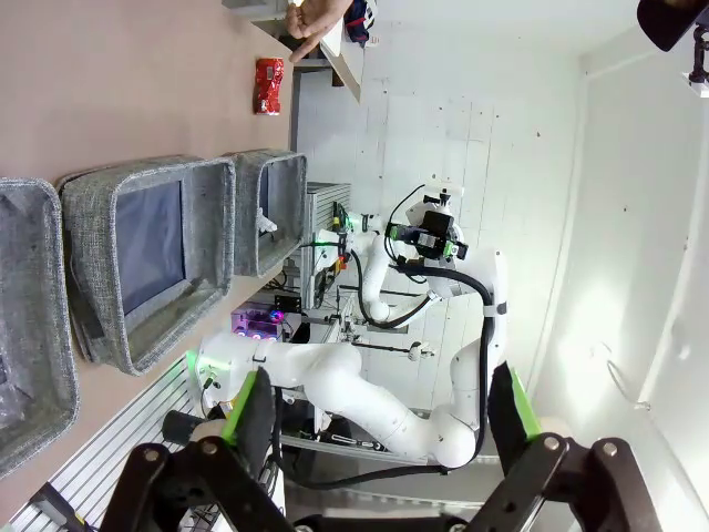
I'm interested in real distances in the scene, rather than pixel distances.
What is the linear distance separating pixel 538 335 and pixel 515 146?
1.80 meters

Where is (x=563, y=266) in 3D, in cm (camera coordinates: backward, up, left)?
(-334.8, 5.1, -184.7)

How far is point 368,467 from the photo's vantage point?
331.8cm

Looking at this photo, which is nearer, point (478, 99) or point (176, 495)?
point (176, 495)

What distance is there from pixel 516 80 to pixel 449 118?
27.72 inches

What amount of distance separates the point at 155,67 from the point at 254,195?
28.2cm

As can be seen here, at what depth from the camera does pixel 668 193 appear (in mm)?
1683

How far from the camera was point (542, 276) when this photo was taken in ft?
11.31

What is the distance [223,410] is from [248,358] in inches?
9.14

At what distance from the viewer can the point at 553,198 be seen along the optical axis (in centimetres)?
323.1

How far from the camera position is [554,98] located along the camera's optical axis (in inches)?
117.43

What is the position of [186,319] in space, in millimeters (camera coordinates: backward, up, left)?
(-520, -66, 241)

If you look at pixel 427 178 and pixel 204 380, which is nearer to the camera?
pixel 204 380

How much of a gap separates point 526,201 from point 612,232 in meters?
0.98

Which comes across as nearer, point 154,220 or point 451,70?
point 154,220

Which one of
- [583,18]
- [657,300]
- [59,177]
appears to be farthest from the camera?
[583,18]

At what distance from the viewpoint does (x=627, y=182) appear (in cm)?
216.9

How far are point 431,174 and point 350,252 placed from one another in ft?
5.14

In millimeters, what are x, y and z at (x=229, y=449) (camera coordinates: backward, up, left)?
(-98, -48, 36)

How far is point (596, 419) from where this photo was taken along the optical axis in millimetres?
2341

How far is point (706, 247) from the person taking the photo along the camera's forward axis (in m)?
1.37

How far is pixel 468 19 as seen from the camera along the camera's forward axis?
263.5 centimetres

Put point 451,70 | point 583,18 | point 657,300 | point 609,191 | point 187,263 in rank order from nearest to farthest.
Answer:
point 187,263, point 657,300, point 583,18, point 609,191, point 451,70
